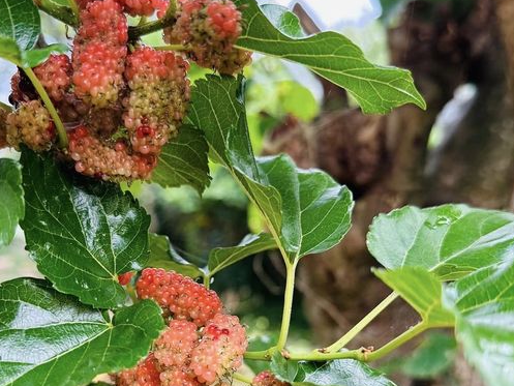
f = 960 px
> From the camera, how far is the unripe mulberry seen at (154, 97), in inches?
about 8.6in
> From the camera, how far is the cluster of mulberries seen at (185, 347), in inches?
about 8.7in
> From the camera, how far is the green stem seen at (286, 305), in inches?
about 9.6in
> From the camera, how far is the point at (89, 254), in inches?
about 9.0in
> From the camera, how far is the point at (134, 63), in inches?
about 8.5in
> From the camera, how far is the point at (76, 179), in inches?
about 9.0in
